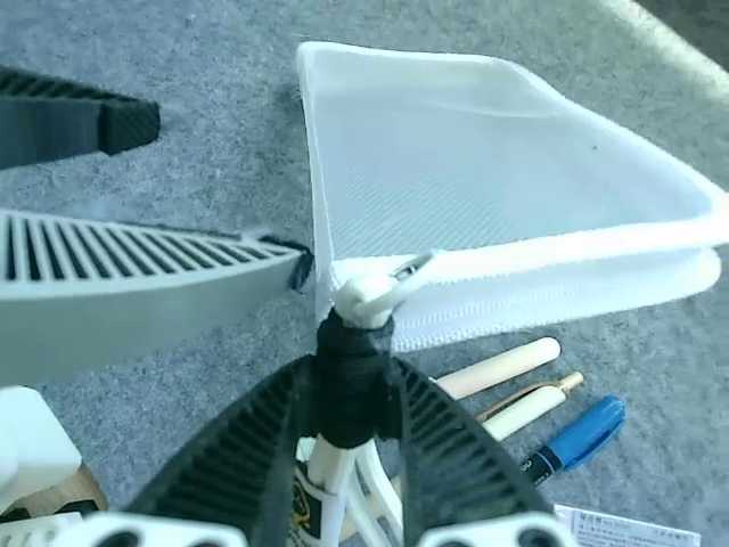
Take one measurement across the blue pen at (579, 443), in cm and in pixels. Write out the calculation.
True span: about 1.7 cm
Edges: (565, 426), (589, 456)
Apparent span = sqrt((589 - 565)^2 + (456 - 426)^2) = 38 px
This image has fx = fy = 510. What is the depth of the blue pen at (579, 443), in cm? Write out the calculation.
Depth = focal length * true span / apparent span = 510 * 1.7 / 38 = 22.8 cm
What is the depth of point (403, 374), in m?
0.12
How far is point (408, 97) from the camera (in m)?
0.30
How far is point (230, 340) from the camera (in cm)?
24.8
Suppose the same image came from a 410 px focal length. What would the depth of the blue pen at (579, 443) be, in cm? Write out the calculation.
Depth = focal length * true span / apparent span = 410 * 1.7 / 38 = 18.3 cm
